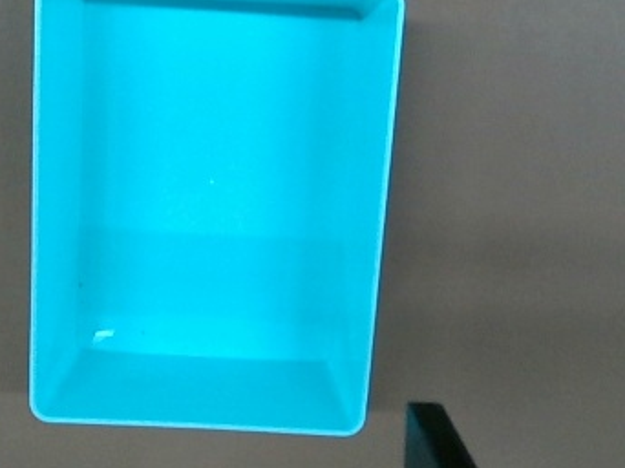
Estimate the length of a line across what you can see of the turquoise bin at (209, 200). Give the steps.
Real span ≈ 23.6 cm
Edge pixels: (31, 191), (385, 210)
Apparent span = √((385 − 31)² + (210 − 191)²) = 355 px
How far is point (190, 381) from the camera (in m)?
0.54
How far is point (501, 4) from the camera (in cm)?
54.6
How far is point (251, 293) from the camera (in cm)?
57.3
